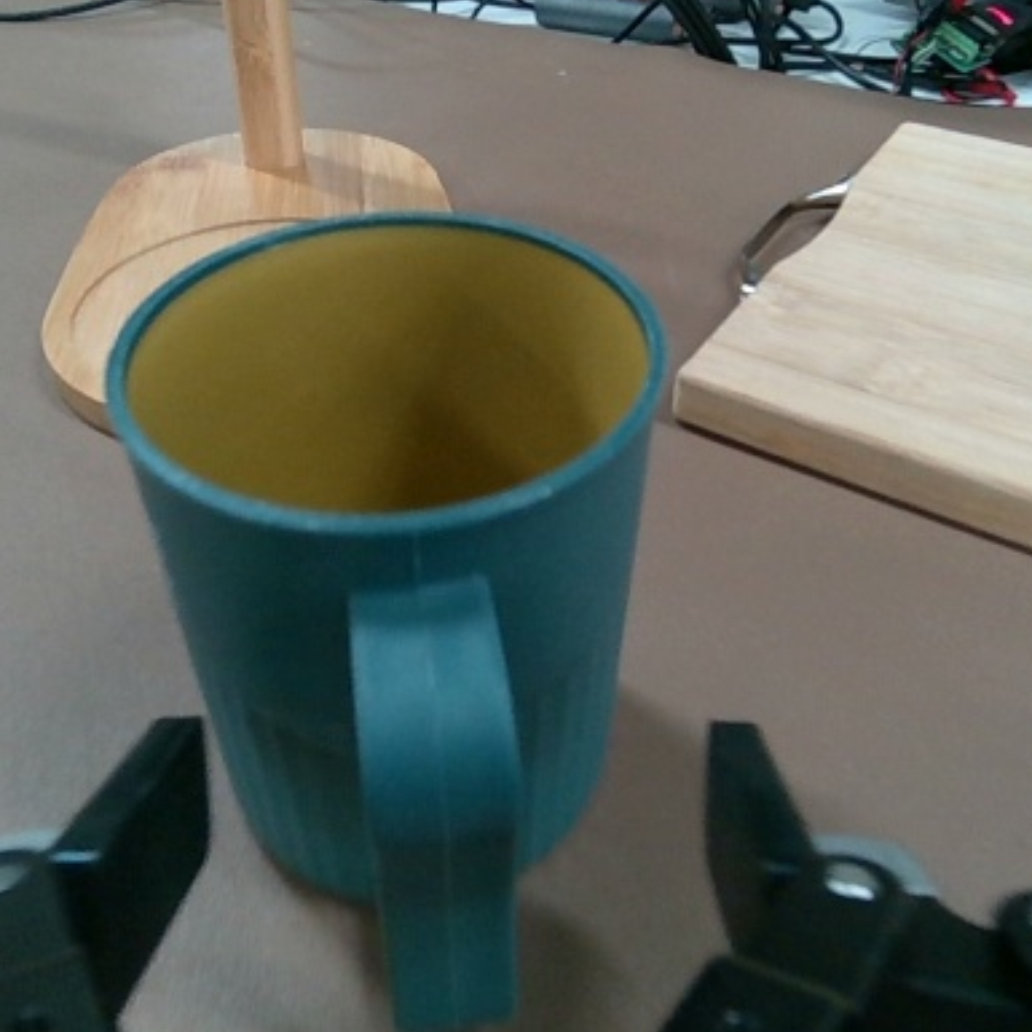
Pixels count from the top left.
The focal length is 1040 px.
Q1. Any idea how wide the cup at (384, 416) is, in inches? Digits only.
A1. 2.7

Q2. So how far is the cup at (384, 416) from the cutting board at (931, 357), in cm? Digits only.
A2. 17.5

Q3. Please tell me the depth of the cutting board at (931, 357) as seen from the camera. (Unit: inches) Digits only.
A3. 11.9

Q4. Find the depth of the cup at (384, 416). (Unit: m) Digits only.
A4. 0.208

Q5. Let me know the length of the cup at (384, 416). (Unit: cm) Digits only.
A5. 11.7

